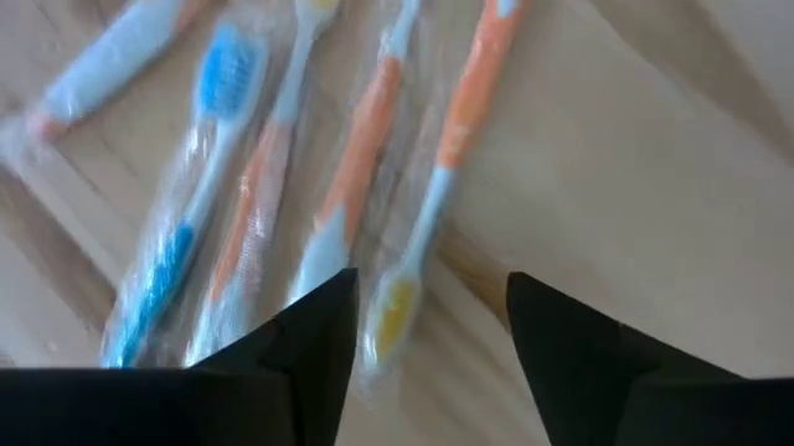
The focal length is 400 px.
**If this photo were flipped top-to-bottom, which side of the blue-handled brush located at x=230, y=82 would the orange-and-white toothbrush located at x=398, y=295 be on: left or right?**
right

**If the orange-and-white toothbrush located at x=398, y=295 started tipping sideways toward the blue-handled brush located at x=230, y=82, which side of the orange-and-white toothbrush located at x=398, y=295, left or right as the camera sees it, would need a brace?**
left

